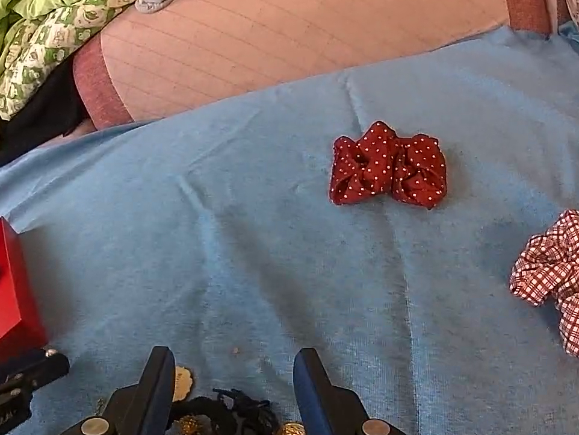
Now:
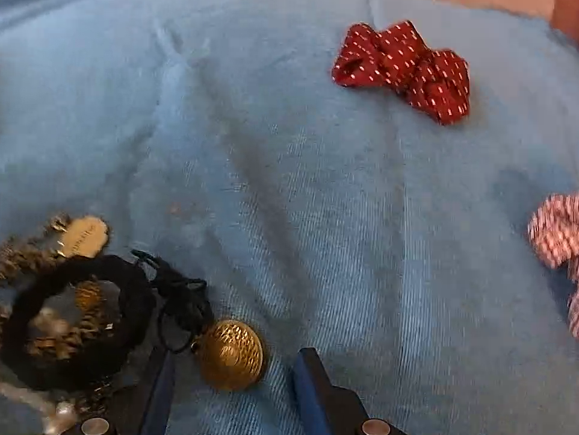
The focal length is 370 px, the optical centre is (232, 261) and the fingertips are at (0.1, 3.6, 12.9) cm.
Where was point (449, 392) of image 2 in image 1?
[459, 434]
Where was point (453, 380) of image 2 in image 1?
[462, 424]
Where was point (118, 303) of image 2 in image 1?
[211, 427]
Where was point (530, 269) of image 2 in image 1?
[520, 313]
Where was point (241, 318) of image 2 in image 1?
[298, 420]
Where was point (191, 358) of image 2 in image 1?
out of view
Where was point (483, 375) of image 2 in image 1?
[489, 414]
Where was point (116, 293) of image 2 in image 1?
[208, 421]
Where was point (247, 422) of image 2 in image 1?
out of view
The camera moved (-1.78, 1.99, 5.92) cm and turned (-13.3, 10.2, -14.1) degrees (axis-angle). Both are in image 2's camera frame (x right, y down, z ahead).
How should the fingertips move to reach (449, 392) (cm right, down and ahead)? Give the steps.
In image 1: (459, 434)
Lens distortion: large, but it mostly cancels out here
With the camera's turn undone = (459, 434) rotated by (13.3, -10.2, 14.1) degrees = (332, 364)
Disparity in x = 332 - 449 = -117 px
Pixels from centre = 332 - 232 = 100 px
Depth = (focal length · move right - pixels from centre · move ahead) / disparity = (370 · (-1.78) - 100 · 5.92) / (-117) = (-658.6 - 592) / (-117) = -1250.6 / (-117) = 10.7 cm
Right of the camera ≈ 7.6 cm
Down from the camera ≈ 4.6 cm
From the fingertips = (right, down, depth) - fingertips = (7.6, 4.6, 10.7) - (0.1, 3.6, 12.9) = (7.5, 1.0, -2.2) cm
Would closing now pinch that exact spot? no
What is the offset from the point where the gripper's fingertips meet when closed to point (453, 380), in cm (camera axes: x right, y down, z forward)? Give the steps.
In image 1: (462, 424)
Lens distortion: large, but it mostly cancels out here
With the camera's turn undone = (462, 424) rotated by (13.3, -10.2, 14.1) degrees = (337, 357)
Disparity in x = 337 - 453 = -116 px
Pixels from centre = 337 - 232 = 105 px
Depth = (focal length · move right - pixels from centre · move ahead) / disparity = (370 · (-1.78) - 105 · 5.92) / (-116) = (-658.6 - 621.6) / (-116) = -1280.2 / (-116) = 11.0 cm
Right of the camera ≈ 7.9 cm
Down from the camera ≈ 4.2 cm
From the fingertips = (right, down, depth) - fingertips = (7.9, 4.2, 11.0) - (0.1, 3.6, 12.9) = (7.8, 0.6, -1.9) cm
Would closing now pinch that exact spot? no
